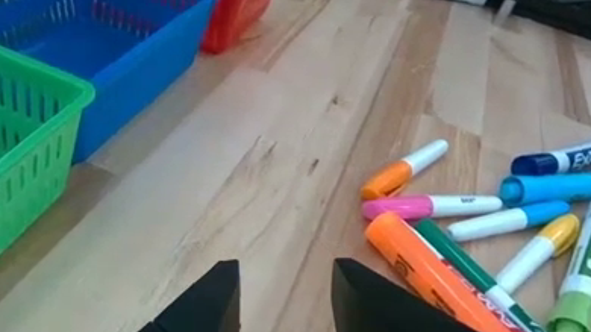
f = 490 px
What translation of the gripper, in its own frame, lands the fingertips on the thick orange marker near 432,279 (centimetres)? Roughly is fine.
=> Go 7 centimetres right, 5 centimetres down and 9 centimetres forward.
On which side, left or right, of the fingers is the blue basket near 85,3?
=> I'm going with left.
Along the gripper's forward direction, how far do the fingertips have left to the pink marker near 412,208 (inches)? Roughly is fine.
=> About 6 inches.
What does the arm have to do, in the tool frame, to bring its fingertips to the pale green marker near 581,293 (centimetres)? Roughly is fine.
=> In the end effector's own frame, reaching the pale green marker near 581,293 takes a move of 14 centimetres right, 6 centimetres down and 10 centimetres forward.
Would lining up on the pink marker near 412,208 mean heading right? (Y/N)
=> Y
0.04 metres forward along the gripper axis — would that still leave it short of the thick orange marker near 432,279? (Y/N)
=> Y
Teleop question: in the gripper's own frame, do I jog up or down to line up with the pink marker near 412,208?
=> To aim directly at the pink marker near 412,208, the end effector must shift, in its own frame, down.
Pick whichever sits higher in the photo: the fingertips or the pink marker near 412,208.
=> In the photo, the pink marker near 412,208 appears higher than the fingertips.
